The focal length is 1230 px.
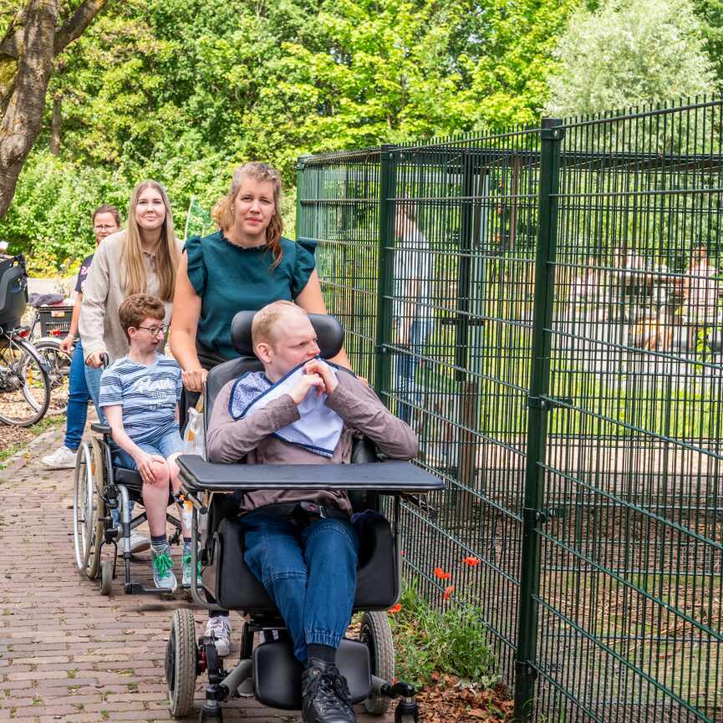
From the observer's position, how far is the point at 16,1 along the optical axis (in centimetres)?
1909

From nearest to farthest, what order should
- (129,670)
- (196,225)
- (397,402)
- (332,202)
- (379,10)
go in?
(129,670) → (397,402) → (332,202) → (196,225) → (379,10)

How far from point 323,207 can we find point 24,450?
4.01 m

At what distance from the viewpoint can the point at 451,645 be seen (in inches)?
206

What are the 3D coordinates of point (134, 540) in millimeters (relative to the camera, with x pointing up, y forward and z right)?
(-1017, 6965, -1288)

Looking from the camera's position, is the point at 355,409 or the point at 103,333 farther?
the point at 103,333

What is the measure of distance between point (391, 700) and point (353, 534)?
44.2 inches

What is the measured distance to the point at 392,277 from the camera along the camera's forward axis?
22.3 feet

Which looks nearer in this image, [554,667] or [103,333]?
[554,667]

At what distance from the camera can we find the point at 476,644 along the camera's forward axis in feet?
17.1

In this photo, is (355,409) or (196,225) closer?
(355,409)

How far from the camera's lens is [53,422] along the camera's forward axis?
1261 centimetres

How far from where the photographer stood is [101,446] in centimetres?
645

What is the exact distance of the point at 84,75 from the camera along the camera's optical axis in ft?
134

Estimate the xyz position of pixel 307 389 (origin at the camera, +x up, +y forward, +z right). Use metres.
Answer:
(-0.10, 4.29, -0.19)

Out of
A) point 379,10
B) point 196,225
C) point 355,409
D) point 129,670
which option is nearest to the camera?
point 355,409

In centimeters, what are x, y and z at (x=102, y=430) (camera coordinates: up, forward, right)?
(-35, 633, -134)

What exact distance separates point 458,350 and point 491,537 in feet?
3.77

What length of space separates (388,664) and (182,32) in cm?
4116

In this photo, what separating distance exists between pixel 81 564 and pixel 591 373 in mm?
3444

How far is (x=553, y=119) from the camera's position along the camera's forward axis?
4555mm

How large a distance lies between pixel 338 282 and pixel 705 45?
3500 centimetres

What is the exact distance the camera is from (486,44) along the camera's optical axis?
38.3m
